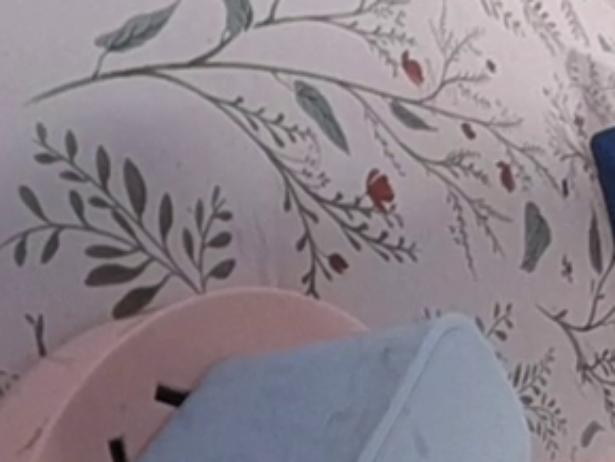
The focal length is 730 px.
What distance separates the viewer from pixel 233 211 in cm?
15.9

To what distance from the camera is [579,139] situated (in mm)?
322

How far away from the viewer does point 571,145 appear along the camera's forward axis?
0.312 m

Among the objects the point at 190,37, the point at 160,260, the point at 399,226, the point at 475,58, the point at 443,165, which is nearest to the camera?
the point at 160,260

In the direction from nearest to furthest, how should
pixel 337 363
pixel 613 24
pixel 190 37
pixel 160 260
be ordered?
pixel 337 363
pixel 160 260
pixel 190 37
pixel 613 24

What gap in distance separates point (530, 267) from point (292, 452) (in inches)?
7.74

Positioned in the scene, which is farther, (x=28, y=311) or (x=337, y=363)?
(x=28, y=311)

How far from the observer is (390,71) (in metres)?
0.220

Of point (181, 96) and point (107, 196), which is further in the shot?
point (181, 96)

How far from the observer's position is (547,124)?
299 millimetres

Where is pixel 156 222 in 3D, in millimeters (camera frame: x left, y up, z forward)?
(30, 2, 143)

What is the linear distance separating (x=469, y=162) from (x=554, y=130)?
3.32 inches

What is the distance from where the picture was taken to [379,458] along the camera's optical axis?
0.069 m

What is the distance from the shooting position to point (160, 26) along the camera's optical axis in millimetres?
159

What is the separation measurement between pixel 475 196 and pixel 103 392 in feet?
0.554

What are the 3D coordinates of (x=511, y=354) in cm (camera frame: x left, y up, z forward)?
(-6.7, -3.9, 22.9)

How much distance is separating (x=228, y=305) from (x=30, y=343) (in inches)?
1.42

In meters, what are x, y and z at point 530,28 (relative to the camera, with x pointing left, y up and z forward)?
(-0.104, 0.093, 0.317)

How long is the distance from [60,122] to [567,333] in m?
0.203

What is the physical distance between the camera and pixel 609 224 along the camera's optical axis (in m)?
0.323

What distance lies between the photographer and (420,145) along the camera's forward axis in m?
0.220

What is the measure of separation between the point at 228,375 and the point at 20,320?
4.3 cm

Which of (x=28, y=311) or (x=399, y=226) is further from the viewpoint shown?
(x=399, y=226)
